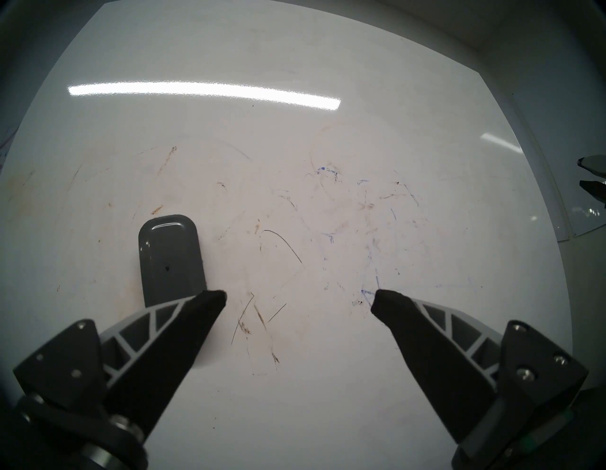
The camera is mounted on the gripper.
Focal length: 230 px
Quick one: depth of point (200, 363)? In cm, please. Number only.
21.9
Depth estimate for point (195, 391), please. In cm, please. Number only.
20.9
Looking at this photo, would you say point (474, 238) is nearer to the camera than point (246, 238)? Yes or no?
no
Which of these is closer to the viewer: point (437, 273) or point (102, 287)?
point (102, 287)
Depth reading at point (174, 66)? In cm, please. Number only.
32.2
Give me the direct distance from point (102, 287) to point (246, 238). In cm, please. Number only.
16.5
